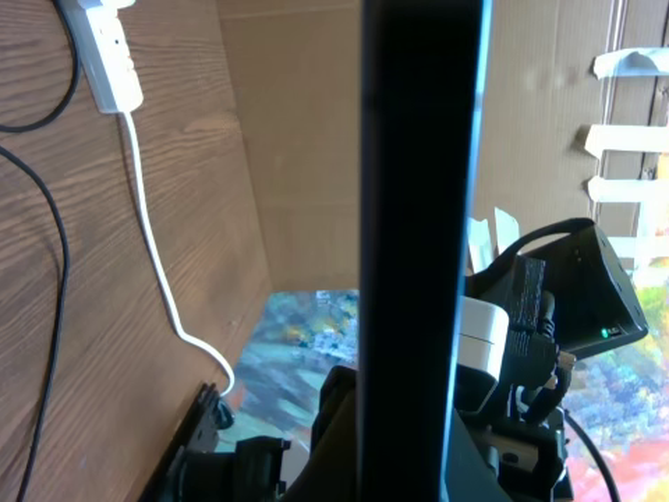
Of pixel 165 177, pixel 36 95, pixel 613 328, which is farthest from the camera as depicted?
pixel 165 177

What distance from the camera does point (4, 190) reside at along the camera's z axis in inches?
15.64

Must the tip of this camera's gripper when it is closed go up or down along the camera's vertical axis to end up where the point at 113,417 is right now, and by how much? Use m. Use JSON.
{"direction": "down", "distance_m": 0.146}

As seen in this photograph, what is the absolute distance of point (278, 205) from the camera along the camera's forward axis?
1.01 metres

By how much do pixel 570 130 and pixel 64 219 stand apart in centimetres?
87.5

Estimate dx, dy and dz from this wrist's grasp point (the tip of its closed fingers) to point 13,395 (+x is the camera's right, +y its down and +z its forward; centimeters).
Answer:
(-27.0, 8.4, 29.9)

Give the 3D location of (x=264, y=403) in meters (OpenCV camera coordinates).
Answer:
(-0.187, 0.412, 1.243)

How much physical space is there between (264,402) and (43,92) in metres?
0.98

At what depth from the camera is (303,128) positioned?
938 millimetres

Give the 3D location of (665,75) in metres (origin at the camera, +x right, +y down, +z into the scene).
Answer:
(0.641, -0.340, 0.813)

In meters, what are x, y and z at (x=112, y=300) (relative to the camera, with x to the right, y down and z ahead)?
(-0.242, 0.054, 0.520)

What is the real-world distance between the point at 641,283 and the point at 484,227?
0.41m

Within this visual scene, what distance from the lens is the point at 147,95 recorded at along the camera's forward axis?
615mm

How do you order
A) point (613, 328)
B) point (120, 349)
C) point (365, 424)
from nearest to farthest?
point (365, 424), point (613, 328), point (120, 349)

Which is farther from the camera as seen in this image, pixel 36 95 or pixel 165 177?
pixel 165 177

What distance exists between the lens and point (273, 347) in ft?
3.85

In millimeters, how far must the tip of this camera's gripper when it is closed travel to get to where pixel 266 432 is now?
1292

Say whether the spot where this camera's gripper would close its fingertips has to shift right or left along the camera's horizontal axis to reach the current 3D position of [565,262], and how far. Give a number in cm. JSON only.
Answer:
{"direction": "right", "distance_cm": 10.6}

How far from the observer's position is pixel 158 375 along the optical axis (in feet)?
1.96

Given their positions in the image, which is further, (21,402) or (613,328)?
(21,402)

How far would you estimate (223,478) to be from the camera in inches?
21.95

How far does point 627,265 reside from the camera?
0.98 m

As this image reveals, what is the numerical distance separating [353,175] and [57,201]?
23.98 inches

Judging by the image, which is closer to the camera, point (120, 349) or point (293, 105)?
point (120, 349)

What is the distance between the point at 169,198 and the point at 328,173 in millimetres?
397

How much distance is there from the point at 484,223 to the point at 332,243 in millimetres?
343

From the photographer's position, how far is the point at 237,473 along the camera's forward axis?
1.787 feet
